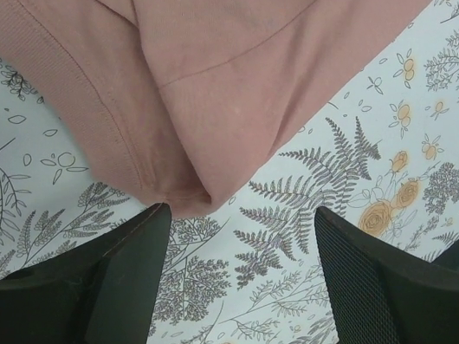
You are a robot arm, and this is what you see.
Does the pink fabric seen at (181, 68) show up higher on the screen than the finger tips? Yes.
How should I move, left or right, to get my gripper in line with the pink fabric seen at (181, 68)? left
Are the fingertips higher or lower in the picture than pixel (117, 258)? The fingertips are higher in the picture.
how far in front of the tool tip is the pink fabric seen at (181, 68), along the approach Around 6.9 cm to go.
